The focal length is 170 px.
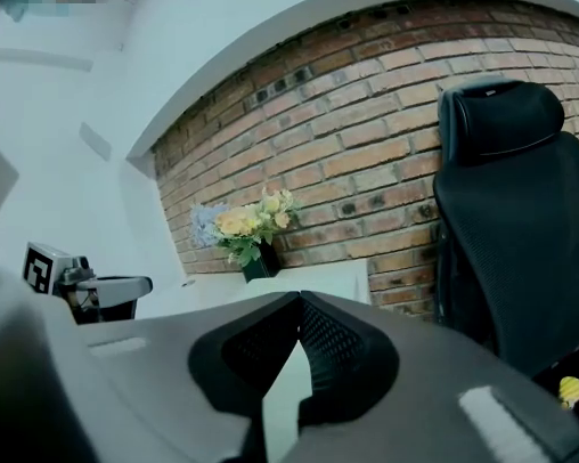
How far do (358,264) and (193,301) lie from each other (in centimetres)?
54.0

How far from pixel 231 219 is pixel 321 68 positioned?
0.465 meters

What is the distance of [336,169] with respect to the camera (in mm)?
417

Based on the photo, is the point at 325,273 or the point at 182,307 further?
the point at 182,307

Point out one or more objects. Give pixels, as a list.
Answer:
- black chair (508,227)

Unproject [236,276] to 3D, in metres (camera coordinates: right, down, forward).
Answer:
(-0.200, 0.173, 0.643)

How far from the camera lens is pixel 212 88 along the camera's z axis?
1.611ft

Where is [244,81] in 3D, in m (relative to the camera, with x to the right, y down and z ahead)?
(-0.160, -0.491, 0.438)

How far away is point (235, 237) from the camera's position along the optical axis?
38.6 centimetres

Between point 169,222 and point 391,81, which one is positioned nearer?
point 391,81

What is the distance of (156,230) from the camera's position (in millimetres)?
768

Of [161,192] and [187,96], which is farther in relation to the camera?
[161,192]

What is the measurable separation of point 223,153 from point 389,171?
53.0cm

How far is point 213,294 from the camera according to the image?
556 mm

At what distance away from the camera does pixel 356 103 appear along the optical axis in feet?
1.134

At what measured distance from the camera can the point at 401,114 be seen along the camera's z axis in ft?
1.016

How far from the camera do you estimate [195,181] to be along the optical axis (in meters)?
0.644

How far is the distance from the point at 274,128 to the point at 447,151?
444 millimetres
